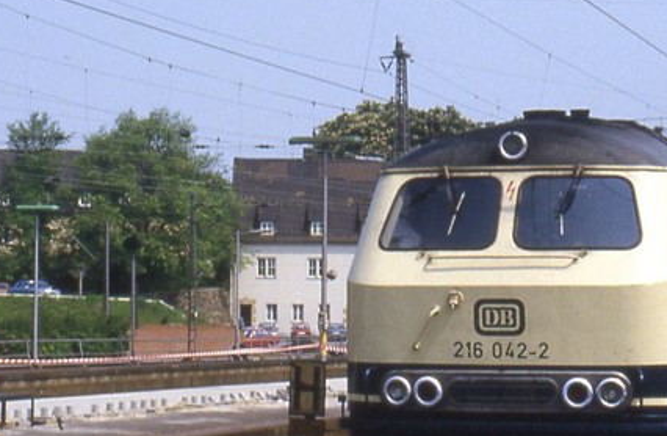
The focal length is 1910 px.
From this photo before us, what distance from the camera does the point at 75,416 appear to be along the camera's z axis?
28518 millimetres

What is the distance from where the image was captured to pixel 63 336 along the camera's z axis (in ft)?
203

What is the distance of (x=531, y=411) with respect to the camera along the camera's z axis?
39.2ft

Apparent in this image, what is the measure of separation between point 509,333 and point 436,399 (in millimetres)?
627

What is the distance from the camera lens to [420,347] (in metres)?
12.3

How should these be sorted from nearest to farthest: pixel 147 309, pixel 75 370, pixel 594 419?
pixel 594 419
pixel 75 370
pixel 147 309

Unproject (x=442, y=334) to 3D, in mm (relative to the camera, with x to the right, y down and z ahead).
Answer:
(698, 749, 12241)

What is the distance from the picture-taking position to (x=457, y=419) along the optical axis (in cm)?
1211

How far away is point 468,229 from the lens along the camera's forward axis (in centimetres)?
1267

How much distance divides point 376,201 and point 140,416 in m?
16.8

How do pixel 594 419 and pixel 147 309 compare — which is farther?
pixel 147 309

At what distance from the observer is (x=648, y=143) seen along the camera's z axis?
1329cm

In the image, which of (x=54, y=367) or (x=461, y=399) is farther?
(x=54, y=367)

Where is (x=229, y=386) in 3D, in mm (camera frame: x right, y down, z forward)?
(-2383, 3853, 43534)

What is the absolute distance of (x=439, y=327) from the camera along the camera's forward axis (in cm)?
1225

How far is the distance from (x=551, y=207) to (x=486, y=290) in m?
0.80

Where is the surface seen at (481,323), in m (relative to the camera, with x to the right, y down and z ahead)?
(0.94, 0.68, 12.19)

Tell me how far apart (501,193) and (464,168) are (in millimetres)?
338

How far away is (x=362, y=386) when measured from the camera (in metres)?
12.4

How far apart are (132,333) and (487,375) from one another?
151 feet

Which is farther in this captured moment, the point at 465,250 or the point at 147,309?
the point at 147,309

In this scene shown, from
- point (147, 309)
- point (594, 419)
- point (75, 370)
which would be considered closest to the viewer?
point (594, 419)

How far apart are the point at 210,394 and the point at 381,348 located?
26156 mm
